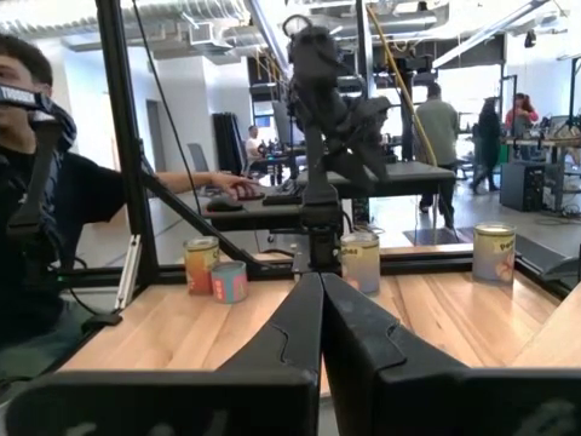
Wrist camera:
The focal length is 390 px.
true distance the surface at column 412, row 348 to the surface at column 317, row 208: 0.68 m
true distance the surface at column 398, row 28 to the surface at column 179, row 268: 5.35 m
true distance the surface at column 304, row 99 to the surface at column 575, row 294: 0.41 m
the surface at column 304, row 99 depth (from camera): 0.58 m
